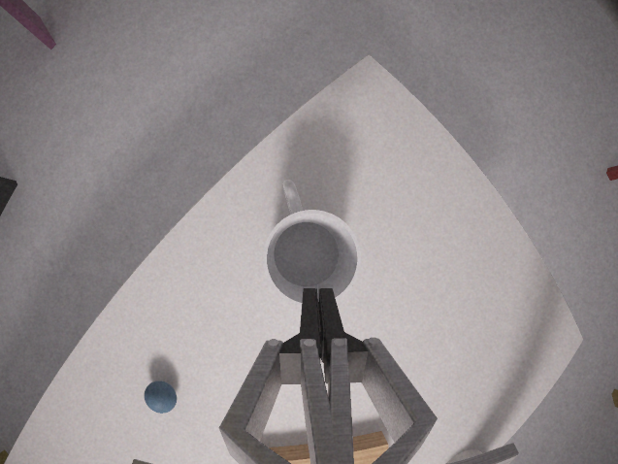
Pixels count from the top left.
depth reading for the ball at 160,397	28.1 cm
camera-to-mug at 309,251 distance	33.3 cm
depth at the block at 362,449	29.9 cm
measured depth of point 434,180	35.0 cm
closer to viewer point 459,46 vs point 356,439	Point 356,439
